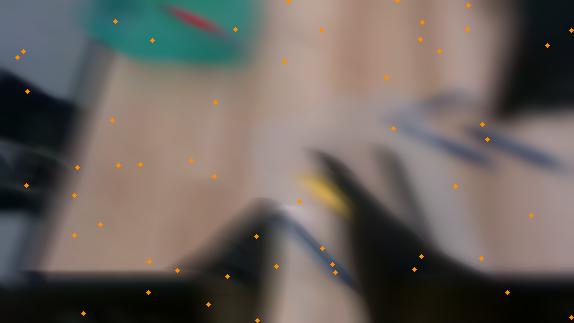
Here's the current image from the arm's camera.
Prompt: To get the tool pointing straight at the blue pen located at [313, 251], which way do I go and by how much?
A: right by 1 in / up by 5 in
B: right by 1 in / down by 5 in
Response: B

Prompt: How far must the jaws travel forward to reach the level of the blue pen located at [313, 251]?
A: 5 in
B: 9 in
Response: A

